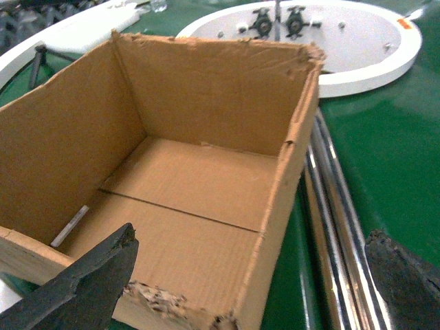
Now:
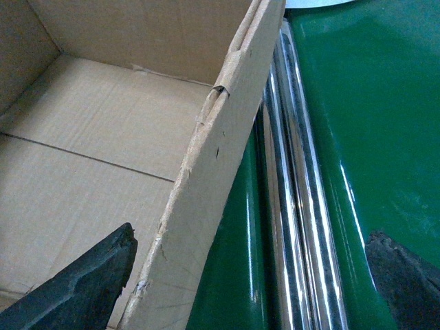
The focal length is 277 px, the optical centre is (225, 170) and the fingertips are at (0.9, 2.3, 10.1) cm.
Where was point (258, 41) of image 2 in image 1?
[306, 118]
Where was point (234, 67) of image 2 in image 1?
[296, 131]
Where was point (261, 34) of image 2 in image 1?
[307, 114]
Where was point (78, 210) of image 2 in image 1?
[162, 247]
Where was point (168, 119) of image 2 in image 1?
[230, 180]
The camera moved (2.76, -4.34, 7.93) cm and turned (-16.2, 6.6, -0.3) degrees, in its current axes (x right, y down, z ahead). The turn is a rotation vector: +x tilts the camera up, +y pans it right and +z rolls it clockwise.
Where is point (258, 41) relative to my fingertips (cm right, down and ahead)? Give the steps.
In image 1: (306, 118)
Lens distortion: small
Without the rotation = (306, 118) rotated by (16.2, -6.6, 0.3) degrees = (279, 33)
Disparity in x = 279 - 258 = 21 px
Pixels from centre = 279 - 225 = 54 px
Depth = (focal length * move right - pixels from centre * move ahead) / disparity = (277 * 2.76 - 54 * 7.93) / 21 = (764.52 - 428.22) / 21 = 336.3 / 21 = 16.0 cm
Right of the camera = (x - centre x) * depth / focal length = (258 - 225) * 16.0 / 277 = 1.9 cm
Down from the camera = (y - centre y) * depth / focal length = (41 - 170) * 16.0 / 277 = -7.5 cm
From the fingertips = (right, down, depth) - fingertips = (1.9, -7.5, 16.0) - (0.9, 2.3, 10.1) = (1.0, -9.8, 5.9) cm
Between the fingers? no
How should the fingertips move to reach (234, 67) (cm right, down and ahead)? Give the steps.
In image 1: (296, 131)
Lens distortion: small
Without the rotation = (296, 131) rotated by (16.2, -6.6, 0.3) degrees = (268, 48)
Disparity in x = 268 - 234 = 34 px
Pixels from centre = 268 - 225 = 43 px
Depth = (focal length * move right - pixels from centre * move ahead) / disparity = (277 * 2.76 - 43 * 7.93) / 34 = (764.52 - 340.99) / 34 = 423.53 / 34 = 12.5 cm
Right of the camera = (x - centre x) * depth / focal length = (234 - 225) * 12.5 / 277 = 0.4 cm
Down from the camera = (y - centre y) * depth / focal length = (67 - 170) * 12.5 / 277 = -4.6 cm
From the fingertips = (right, down, depth) - fingertips = (0.4, -4.6, 12.5) - (0.9, 2.3, 10.1) = (-0.5, -6.9, 2.4) cm
Between the fingers? no
